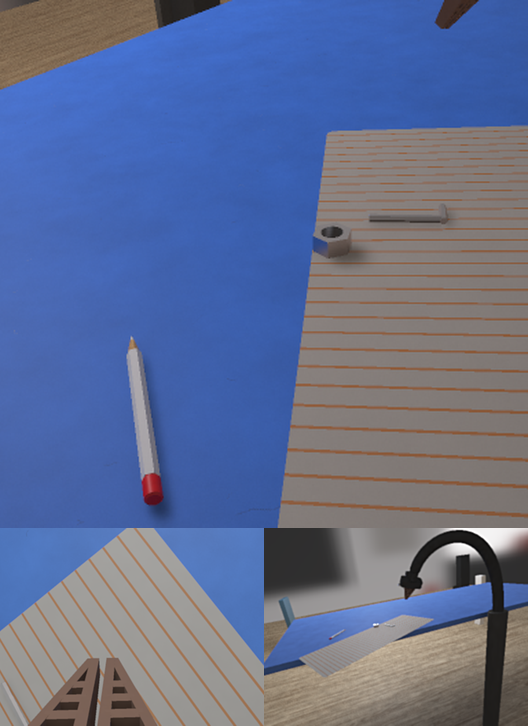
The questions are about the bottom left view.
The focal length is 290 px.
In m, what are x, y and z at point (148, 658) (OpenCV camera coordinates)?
(0.013, 0.026, 0.231)

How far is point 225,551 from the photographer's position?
224 millimetres

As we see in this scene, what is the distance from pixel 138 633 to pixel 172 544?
0.08m

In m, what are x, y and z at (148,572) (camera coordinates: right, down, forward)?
(0.014, -0.045, 0.236)

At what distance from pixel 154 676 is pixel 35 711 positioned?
0.11 metres

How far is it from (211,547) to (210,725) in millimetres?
137

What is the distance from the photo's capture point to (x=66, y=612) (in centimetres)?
25.0

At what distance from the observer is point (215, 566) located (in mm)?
225

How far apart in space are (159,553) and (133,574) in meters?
0.03

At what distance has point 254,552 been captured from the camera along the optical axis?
0.22 metres

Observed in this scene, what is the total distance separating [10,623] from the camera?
26.1 cm

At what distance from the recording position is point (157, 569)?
0.770ft

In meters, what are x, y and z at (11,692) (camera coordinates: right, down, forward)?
(-0.107, 0.058, 0.255)

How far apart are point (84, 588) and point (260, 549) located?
0.14 metres

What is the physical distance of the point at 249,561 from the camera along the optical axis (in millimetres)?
219

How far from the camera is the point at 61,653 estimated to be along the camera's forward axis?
9.75 inches

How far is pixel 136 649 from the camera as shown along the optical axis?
23.3 cm
